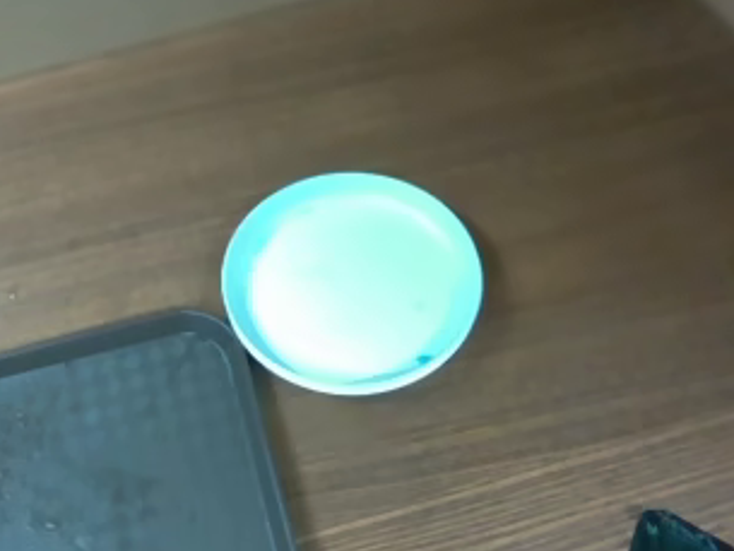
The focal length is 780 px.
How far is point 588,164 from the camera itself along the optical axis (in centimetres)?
66.6

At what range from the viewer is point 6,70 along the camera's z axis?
0.716 m

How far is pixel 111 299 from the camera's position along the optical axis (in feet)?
1.927

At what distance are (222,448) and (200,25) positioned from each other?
0.444 m

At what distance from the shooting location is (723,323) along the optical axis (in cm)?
58.6

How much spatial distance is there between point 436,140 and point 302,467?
30.9 centimetres

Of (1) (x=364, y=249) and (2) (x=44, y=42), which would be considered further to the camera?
(2) (x=44, y=42)

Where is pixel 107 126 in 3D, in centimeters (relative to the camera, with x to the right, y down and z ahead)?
(-23.9, -13.7, 69.0)

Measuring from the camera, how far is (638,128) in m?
0.691

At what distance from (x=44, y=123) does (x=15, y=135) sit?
2.9 centimetres

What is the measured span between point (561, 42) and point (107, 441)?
538mm

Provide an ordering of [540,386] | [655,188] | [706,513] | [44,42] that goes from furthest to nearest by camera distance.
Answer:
[44,42], [655,188], [540,386], [706,513]

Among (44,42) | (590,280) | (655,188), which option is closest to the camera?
(590,280)

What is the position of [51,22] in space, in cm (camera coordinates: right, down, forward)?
(-29.6, -23.8, 69.4)

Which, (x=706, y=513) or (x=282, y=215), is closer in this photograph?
(x=706, y=513)

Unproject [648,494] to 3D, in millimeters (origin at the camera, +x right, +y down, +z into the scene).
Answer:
(172, 136, 517)

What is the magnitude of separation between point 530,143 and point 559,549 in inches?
13.12

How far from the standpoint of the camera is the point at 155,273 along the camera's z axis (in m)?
0.603

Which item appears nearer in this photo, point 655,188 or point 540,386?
point 540,386

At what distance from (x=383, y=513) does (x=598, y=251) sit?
26.1 cm

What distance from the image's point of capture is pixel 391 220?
0.620 metres

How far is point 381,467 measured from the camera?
52.0 cm

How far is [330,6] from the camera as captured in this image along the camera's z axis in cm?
78.2
